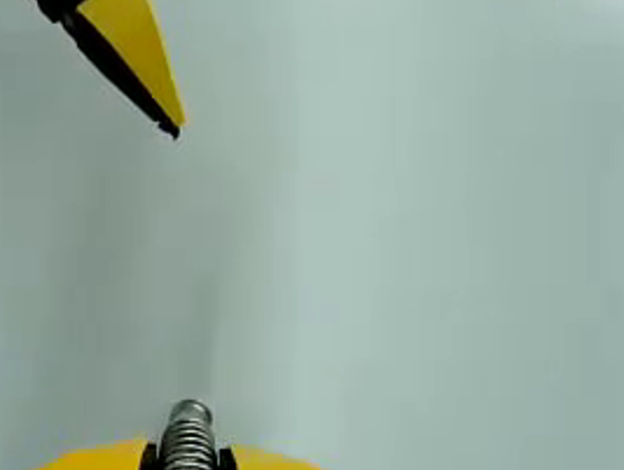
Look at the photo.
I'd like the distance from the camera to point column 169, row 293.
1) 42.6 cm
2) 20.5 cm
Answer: 2)
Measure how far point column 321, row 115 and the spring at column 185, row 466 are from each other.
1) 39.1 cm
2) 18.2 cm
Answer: 2)
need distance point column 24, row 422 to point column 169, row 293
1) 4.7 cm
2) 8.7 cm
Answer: 2)
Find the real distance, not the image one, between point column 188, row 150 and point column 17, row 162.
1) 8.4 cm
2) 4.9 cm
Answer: 1)
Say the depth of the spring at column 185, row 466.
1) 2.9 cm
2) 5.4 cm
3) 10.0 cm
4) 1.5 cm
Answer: 3)
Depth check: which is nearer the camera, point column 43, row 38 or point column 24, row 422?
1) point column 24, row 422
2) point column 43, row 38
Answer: 1)
